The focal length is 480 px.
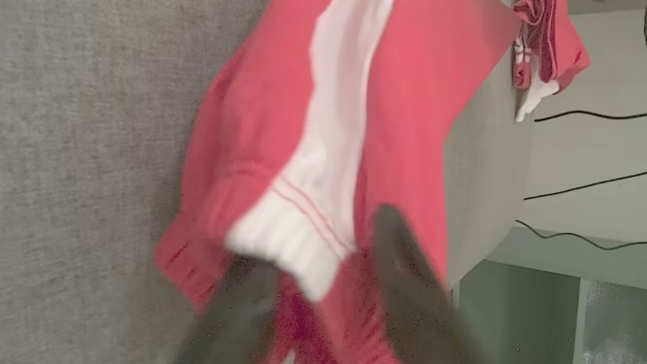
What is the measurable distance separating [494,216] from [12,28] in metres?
0.52

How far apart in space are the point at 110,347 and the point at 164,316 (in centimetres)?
2.0

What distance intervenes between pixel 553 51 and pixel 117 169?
460 mm

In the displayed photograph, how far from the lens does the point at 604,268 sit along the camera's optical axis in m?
0.93

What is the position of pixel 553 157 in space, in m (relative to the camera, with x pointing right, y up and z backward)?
(0.543, 0.057, -1.111)

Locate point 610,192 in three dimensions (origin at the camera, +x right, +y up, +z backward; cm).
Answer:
(64.7, -2.4, -105.5)

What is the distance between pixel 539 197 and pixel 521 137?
62.8 centimetres

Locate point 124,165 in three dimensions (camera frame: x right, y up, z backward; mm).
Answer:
(-59, 5, -141)

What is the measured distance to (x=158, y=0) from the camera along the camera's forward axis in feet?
0.47

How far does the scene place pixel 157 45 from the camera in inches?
5.67

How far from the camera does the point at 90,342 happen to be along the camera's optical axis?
143 mm

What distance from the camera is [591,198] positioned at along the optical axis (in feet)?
3.54

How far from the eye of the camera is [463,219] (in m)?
0.44

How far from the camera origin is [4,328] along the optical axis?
121 millimetres

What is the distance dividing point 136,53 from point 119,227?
52mm

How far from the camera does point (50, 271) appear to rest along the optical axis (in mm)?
128

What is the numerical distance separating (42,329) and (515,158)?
56.1 cm

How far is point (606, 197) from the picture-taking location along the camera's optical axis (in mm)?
1059
